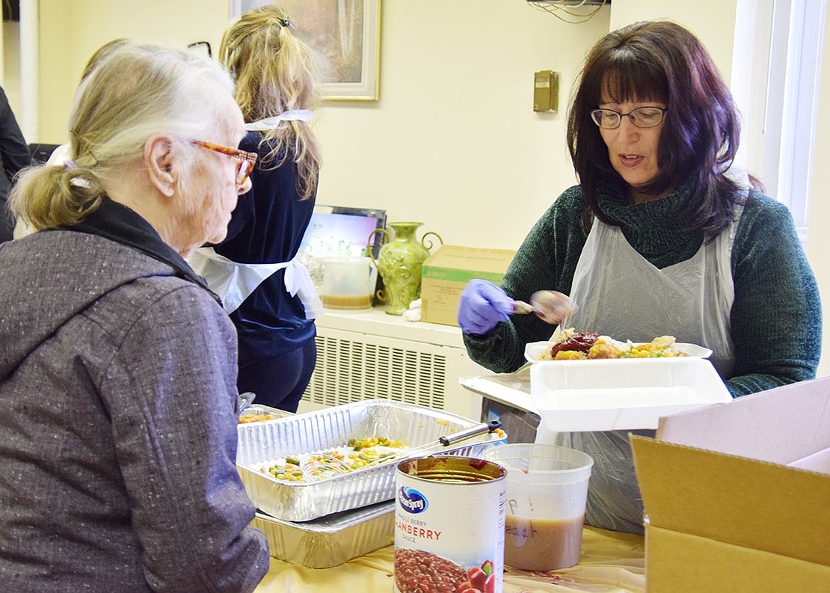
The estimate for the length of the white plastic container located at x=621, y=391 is 26 centimeters.
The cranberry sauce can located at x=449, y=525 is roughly 16 centimeters across.
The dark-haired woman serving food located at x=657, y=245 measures 52 centimeters across.
